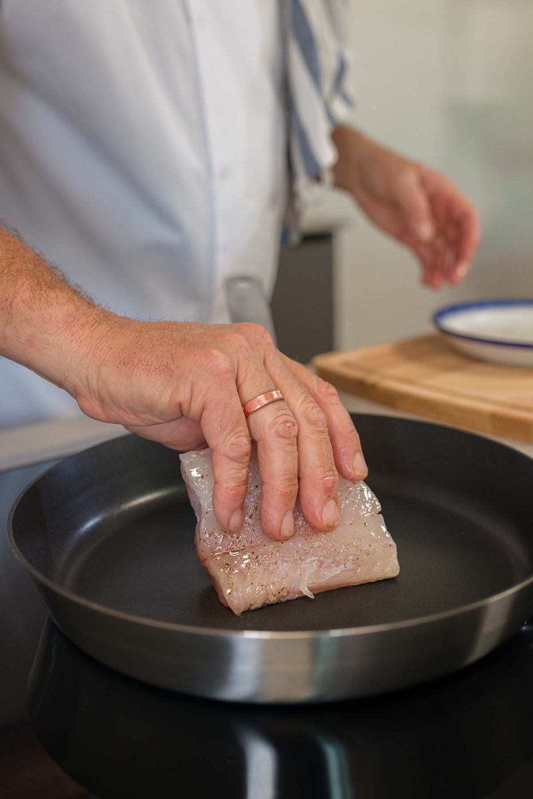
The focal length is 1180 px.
Q: What gripper opening do I need for the raw fish fillet at (293, 558)?
A: Around 10.5 cm across.
Q: What depth would a depth sensor at the camera report for the raw fish fillet at (293, 558)?
A: Somewhere near 61.2 cm.
